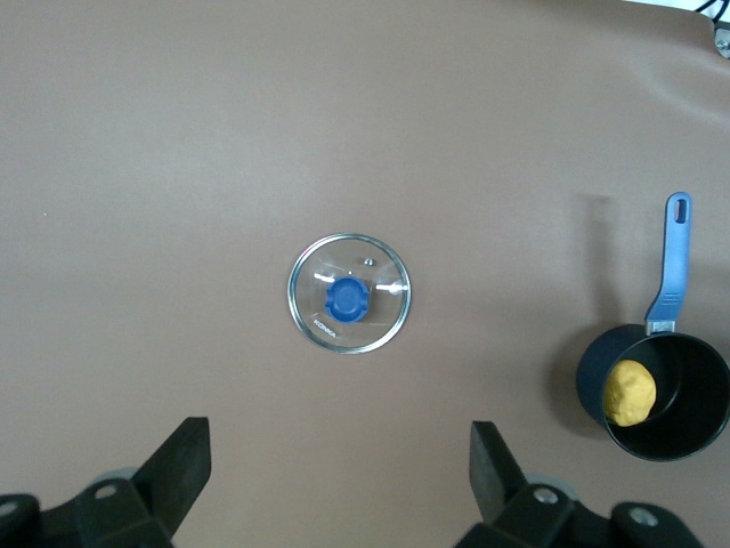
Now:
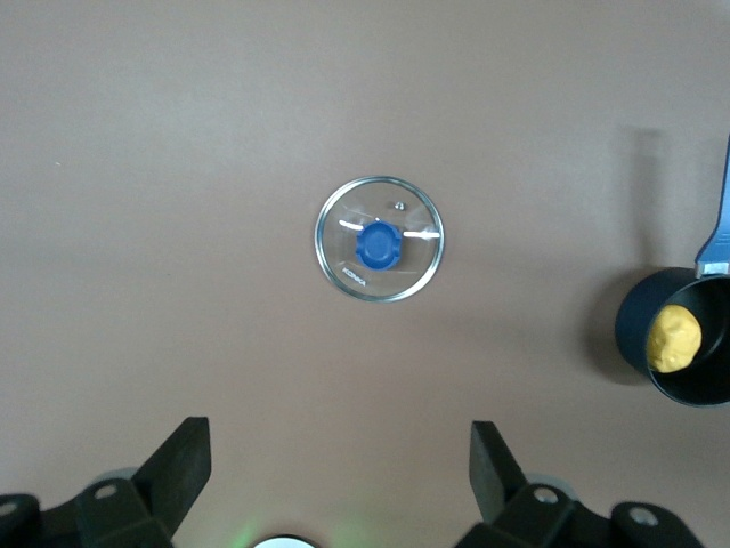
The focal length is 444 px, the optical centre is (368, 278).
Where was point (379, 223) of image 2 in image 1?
[349, 277]
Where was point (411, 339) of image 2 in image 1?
[379, 390]
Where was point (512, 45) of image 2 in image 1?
[473, 118]
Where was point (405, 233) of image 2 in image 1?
[375, 286]
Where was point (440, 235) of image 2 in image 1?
[408, 290]
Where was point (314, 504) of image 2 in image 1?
out of view
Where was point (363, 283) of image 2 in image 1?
[333, 335]
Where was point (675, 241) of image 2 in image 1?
[629, 299]
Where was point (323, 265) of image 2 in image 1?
[295, 316]
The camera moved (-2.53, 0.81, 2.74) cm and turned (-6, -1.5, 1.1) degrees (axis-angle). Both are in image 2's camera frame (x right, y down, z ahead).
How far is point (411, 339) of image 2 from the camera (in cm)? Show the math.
In image 1: (379, 390)
Lens distortion: small
Corrected for the turn = (379, 390) rotated by (6, 1.5, -1.1) degrees = (392, 341)
Shift in x = 392 - 411 = -19 px
Pixels from centre = 392 - 368 = 24 px
Depth = (focal length * move right - pixels from centre * move ahead) / shift = (444 * (-2.53) - 24 * 2.74) / (-19) = (-1123.32 - 65.76) / (-19) = -1189.08 / (-19) = 62.6 cm
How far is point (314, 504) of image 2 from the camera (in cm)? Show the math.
In image 1: out of view, so can't triangulate
Depth by eye: about 69.0 cm
